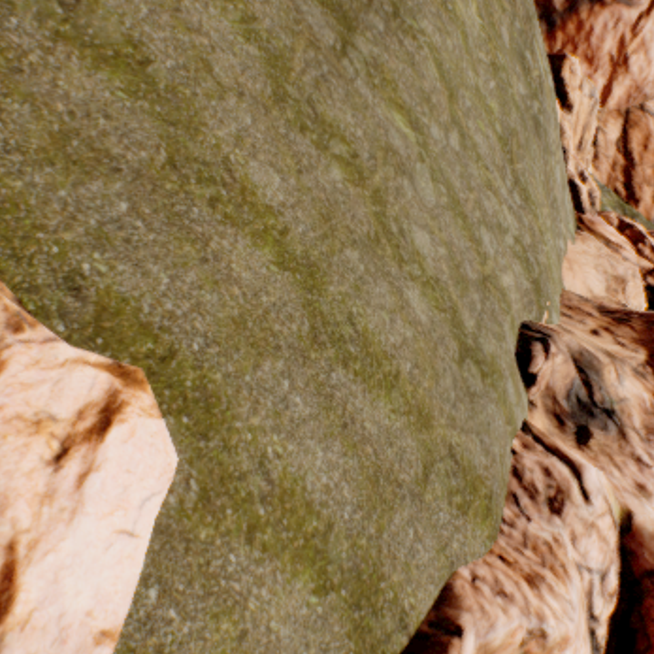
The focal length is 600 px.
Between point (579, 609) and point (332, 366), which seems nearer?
point (332, 366)

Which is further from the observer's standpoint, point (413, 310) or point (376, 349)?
point (413, 310)

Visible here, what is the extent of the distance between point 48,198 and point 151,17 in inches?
149

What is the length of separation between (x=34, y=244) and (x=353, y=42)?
9.04m

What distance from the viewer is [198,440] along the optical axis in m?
7.10

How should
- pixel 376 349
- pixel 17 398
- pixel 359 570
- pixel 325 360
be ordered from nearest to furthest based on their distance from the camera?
pixel 17 398 < pixel 359 570 < pixel 325 360 < pixel 376 349

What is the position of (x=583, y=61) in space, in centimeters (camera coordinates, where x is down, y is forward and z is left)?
(-2304, 4884, -2226)

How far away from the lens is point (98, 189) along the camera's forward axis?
7.58 m

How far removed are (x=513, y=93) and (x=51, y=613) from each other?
21.2 meters

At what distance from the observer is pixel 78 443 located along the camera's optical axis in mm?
5881

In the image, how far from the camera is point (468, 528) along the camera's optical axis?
33.6ft

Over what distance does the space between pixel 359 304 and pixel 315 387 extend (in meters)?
1.99

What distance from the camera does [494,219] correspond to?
16452mm

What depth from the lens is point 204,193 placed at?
860 centimetres

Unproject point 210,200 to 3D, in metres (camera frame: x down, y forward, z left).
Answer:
(-1.77, 8.62, 1.57)

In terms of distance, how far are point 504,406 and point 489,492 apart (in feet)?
8.72

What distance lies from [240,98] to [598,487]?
10.9m

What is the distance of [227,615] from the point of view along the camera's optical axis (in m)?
6.54

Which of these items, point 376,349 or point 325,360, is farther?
point 376,349

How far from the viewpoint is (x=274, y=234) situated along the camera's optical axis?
9289mm

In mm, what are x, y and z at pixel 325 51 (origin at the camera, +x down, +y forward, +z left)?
(-5661, 12280, -18)

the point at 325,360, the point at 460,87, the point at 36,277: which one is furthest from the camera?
the point at 460,87

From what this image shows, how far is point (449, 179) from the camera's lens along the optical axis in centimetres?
1454
